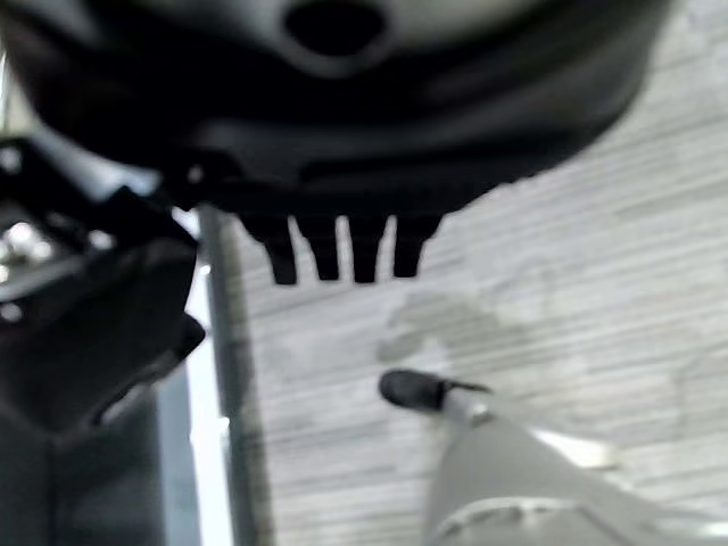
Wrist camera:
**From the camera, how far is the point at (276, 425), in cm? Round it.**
Estimated at 64 centimeters.

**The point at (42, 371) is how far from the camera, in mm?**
It's roughly 94 millimeters from the lens.

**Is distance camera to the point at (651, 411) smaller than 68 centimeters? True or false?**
true

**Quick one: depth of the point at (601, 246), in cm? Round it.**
Looks like 53 centimeters.

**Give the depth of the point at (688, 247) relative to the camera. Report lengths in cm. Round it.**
Roughly 50 centimeters from the viewpoint.

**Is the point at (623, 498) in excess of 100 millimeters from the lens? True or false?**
true

